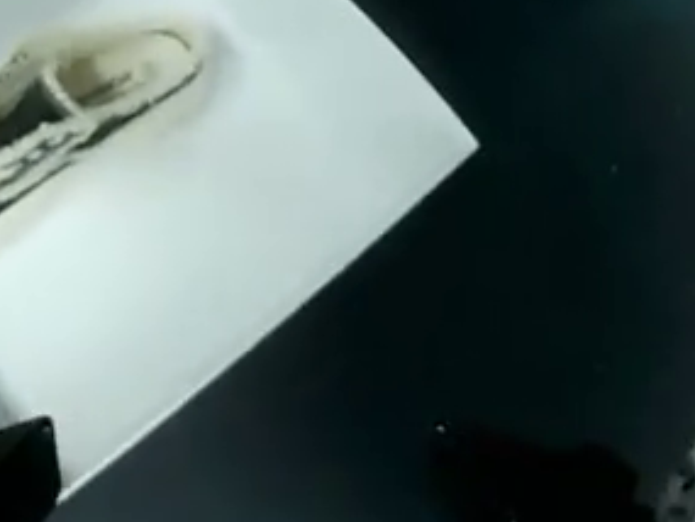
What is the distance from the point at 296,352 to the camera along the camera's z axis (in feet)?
1.20

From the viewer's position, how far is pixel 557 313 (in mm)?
423

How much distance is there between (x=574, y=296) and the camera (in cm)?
42.9

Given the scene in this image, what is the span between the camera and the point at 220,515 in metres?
0.34

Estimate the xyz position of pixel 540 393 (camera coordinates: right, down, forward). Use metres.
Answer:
(0.169, 0.112, 0.414)

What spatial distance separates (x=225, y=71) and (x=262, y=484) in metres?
0.31

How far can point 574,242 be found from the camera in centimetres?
43.4

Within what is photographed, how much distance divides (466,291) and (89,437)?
11.97 inches

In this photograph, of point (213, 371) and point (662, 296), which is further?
point (662, 296)

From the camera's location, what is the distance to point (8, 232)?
1.029 ft

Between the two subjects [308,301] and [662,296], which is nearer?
[308,301]

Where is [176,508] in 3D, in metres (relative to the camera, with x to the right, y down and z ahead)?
(-0.118, 0.185, 0.334)

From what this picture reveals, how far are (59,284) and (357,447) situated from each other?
0.25 meters

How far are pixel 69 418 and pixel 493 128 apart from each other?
407 mm

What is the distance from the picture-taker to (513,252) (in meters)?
0.42

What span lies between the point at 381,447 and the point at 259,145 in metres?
0.24

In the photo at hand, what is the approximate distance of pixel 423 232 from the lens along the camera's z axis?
397 millimetres

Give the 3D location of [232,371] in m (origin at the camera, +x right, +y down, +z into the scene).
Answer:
(-0.079, 0.079, 0.352)

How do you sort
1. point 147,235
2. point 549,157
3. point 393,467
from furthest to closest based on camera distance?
point 549,157, point 393,467, point 147,235

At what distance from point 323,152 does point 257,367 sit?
0.535 ft

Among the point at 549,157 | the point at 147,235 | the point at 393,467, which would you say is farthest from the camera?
the point at 549,157

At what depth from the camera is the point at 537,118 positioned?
436 mm
